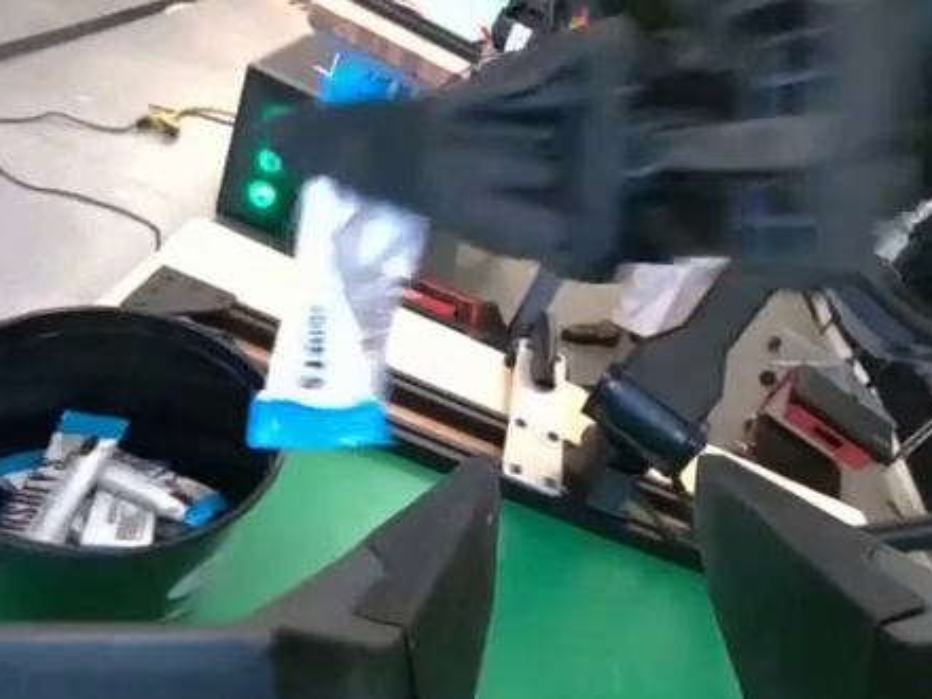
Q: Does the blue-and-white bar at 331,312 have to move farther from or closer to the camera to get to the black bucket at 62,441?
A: farther
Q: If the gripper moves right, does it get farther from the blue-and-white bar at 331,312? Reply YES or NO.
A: YES
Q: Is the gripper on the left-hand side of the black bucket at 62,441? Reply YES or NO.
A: NO
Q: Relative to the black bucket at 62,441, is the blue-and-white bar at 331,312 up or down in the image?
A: up
